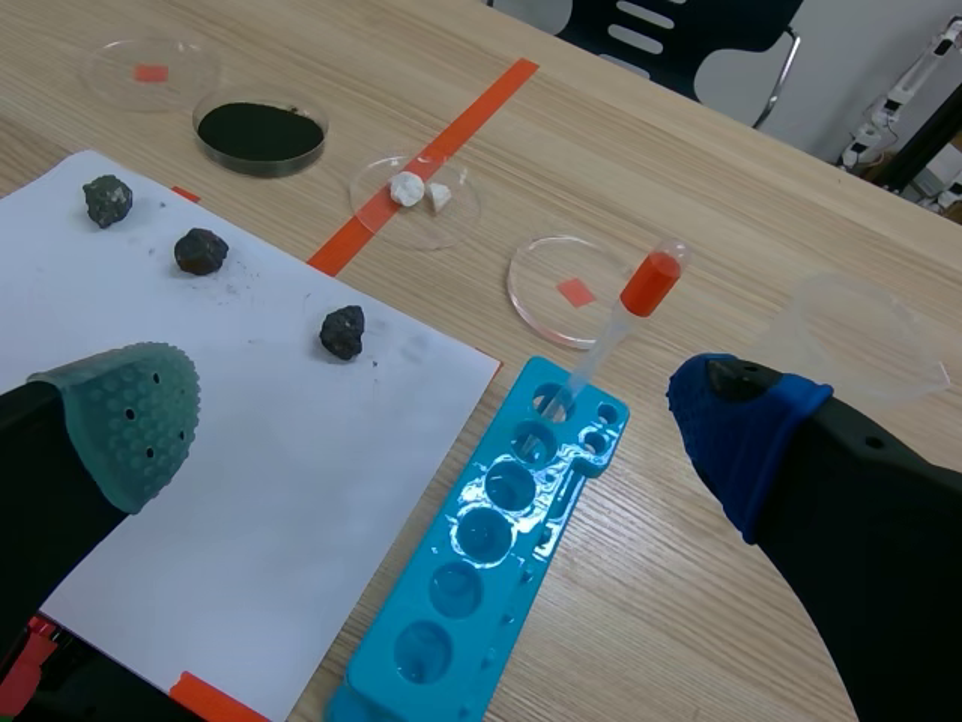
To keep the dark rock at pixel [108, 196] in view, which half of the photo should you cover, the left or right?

Right

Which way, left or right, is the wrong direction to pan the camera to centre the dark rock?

Right

